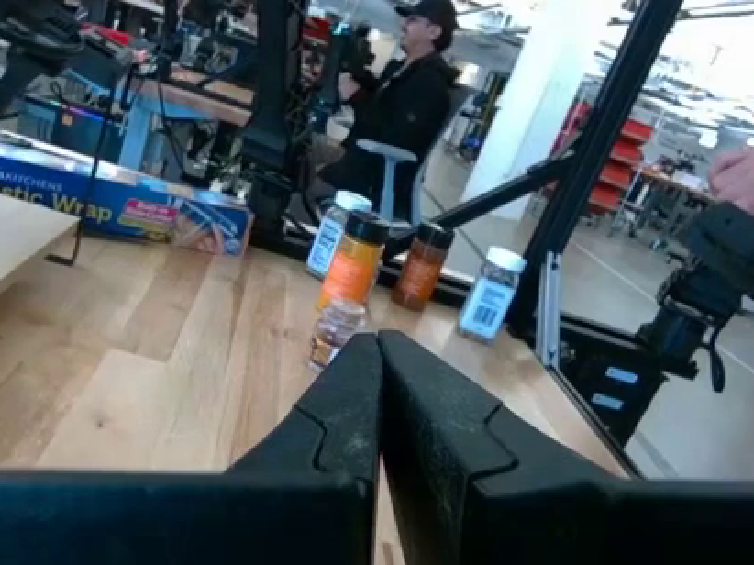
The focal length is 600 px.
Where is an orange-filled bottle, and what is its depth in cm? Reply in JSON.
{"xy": [351, 277], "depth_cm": 61.5}
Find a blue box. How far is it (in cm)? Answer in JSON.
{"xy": [142, 206], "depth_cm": 64.9}
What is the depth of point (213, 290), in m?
0.60
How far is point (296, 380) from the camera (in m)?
0.49
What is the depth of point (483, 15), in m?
4.26
